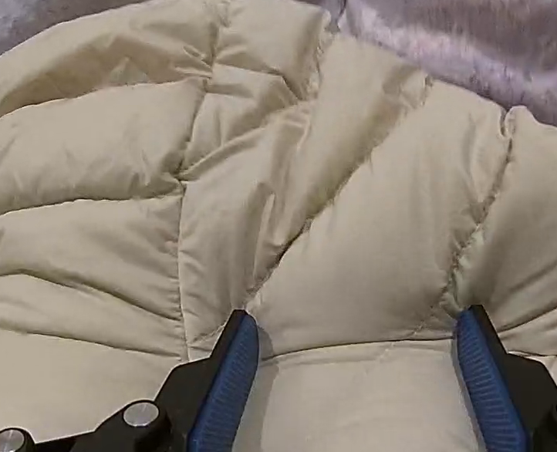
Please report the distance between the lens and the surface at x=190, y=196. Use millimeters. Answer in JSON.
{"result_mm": 128}
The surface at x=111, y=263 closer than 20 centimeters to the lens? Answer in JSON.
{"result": true}
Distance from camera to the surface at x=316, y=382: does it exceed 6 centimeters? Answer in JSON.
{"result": true}
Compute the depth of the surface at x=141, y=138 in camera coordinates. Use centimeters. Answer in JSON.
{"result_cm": 13.3}
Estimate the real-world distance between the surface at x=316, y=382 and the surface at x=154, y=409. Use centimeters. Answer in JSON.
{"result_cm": 4.2}
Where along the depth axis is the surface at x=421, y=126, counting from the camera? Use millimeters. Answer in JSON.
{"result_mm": 118}
